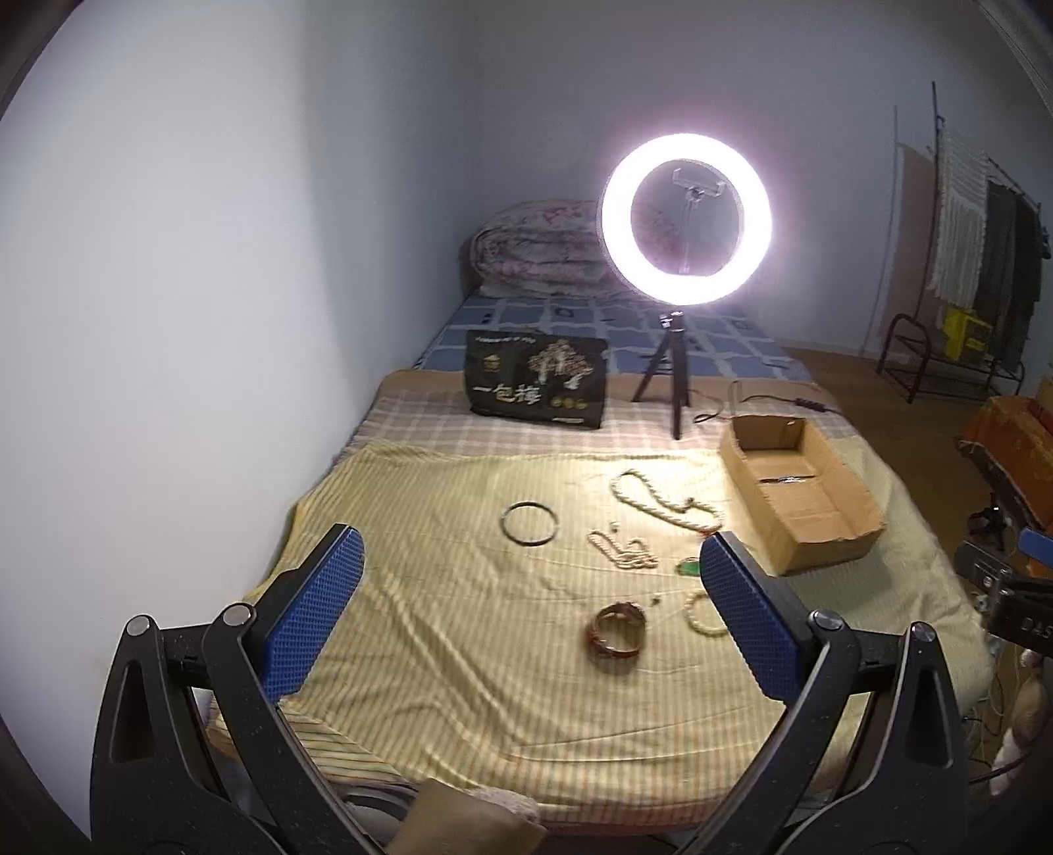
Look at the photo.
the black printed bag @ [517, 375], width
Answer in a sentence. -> The width of the black printed bag @ [517, 375] is 143 mm.
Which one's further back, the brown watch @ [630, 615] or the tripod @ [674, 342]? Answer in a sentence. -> Out of the brown watch @ [630, 615] and the tripod @ [674, 342], the one further from the camera is the tripod.
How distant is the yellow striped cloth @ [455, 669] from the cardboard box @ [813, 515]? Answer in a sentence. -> The distance separating the cardboard box @ [813, 515] and the yellow striped cloth @ [455, 669] is roughly 501 mm.
